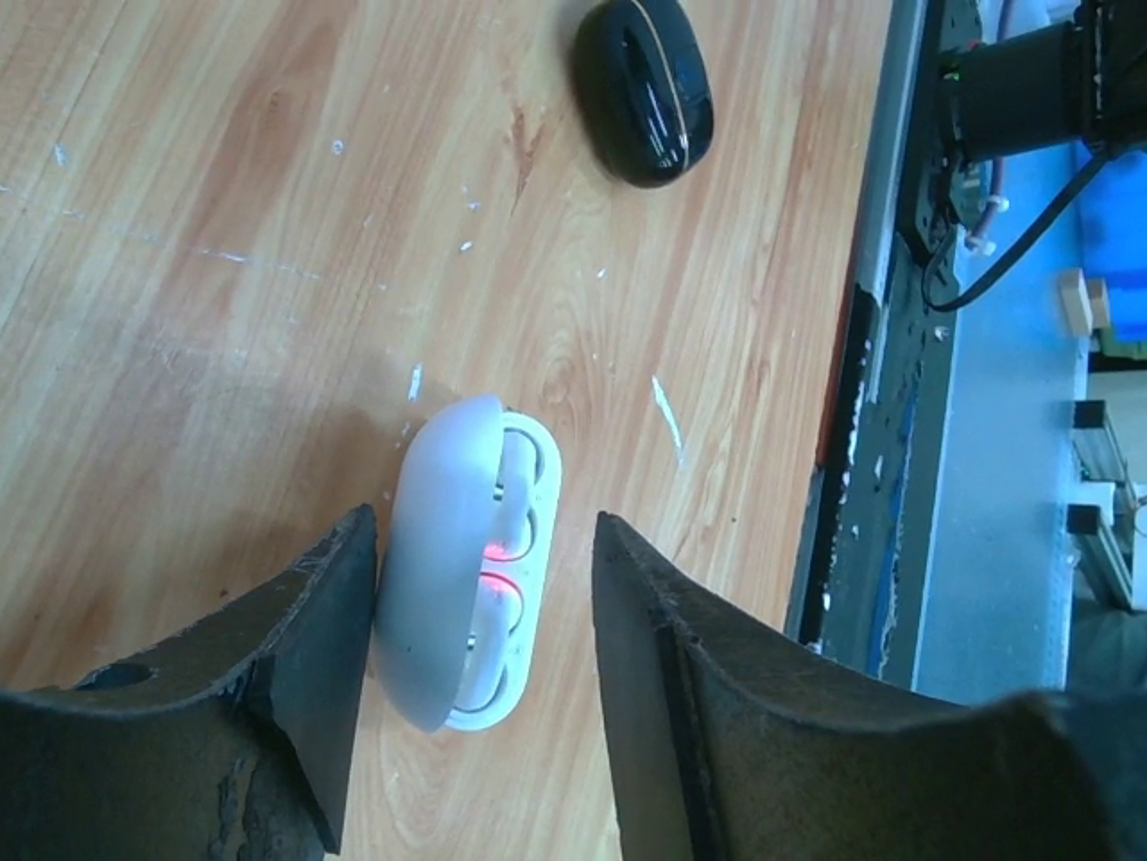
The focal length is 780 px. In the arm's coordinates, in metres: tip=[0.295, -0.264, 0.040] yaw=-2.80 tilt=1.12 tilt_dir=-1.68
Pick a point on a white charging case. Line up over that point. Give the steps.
White charging case: pixel (481, 474)
Spot straight below the gripper: (484, 528)
Offset right in the picture ≈ -0.004 m
Offset up in the picture ≈ 0.011 m
Picture right, in the arm's axes = (cos(yaw), sin(yaw)) = (cos(-2.80), sin(-2.80)) = (-0.942, -0.335)
Picture up, in the arm's axes = (-sin(yaw), cos(yaw)) = (0.335, -0.942)
Move = offset right × picture right + offset up × picture up = -0.004 × (-0.942, -0.335) + 0.011 × (0.335, -0.942) = (0.007, -0.009) m
Target = tip + move = (0.295, -0.264) + (0.007, -0.009) = (0.302, -0.273) m
Distance to move = √(0.007² + (-0.009)²) = 0.011 m
Already lined up (within 0.02 m)? 0.011 < 0.02, so yes
